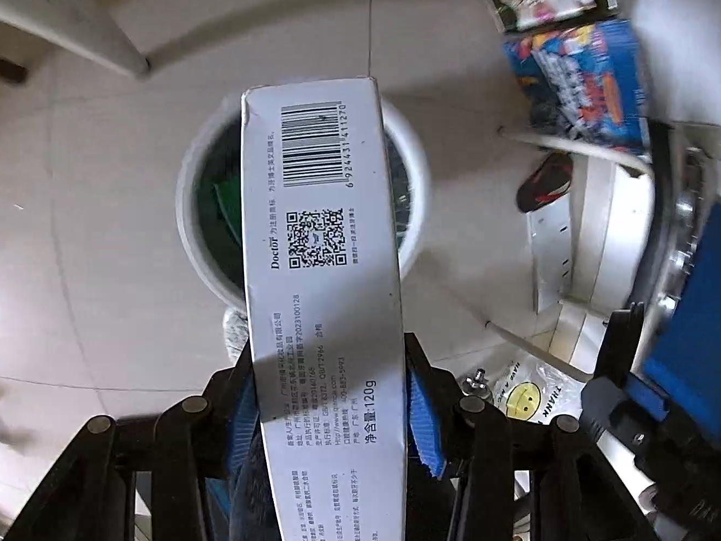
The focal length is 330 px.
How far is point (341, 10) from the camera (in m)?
0.494
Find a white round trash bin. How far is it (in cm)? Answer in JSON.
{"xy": [409, 140], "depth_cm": 31.5}
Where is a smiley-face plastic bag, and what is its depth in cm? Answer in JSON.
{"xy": [527, 396], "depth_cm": 75.6}
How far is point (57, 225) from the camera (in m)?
0.473
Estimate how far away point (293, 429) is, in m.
0.094
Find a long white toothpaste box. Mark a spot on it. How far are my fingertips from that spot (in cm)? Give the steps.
Where the fingertips would meet: at (329, 339), depth ≈ 13.1 cm
Long white toothpaste box: at (322, 265), depth ≈ 9.8 cm
Ahead = object depth − fingertip depth = 9.8 − 13.1 = -3.3 cm
Right of the fingertips ≈ -0.2 cm
Down from the fingertips ≈ -3.1 cm
Straight-line distance = √(ahead² + right² + down²) = √((-3.3)² + (-0.2)² + (-3.1)²) = 4.5 cm
